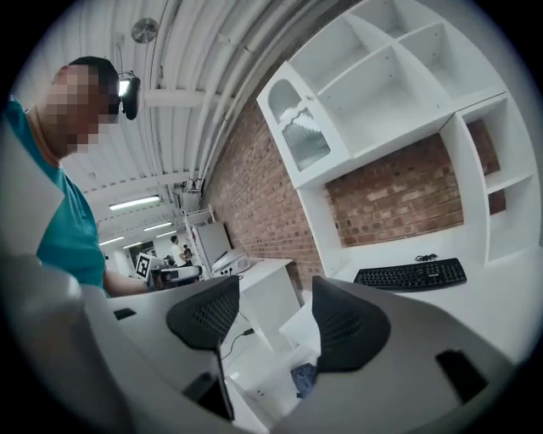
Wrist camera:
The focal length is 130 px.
> Could you estimate how far the spot at pixel (251, 141) is from the camera? Answer in a sentence.
In camera coordinates, the spot at pixel (251, 141) has a depth of 130.7 cm.
> Work out how far the spot at pixel (265, 147) is from the camera's viewpoint. Answer in a sentence.
The distance between the camera and the spot at pixel (265, 147) comes out to 117.2 cm.
> Give me the depth of the spot at pixel (320, 176). Answer in a sentence.
From the lens, the spot at pixel (320, 176) is about 54.0 cm away.
> Can you tell how far the spot at pixel (305, 285) is from the camera? Answer in a sentence.
The distance between the camera and the spot at pixel (305, 285) comes out to 121.1 cm.
> How far is the spot at pixel (332, 177) from where the picture was taken? Answer in a sentence.
The distance between the lens and the spot at pixel (332, 177) is 64.0 cm.
> depth of the spot at pixel (379, 236)
Answer in a sentence.
The camera is separated from the spot at pixel (379, 236) by 62.6 cm.
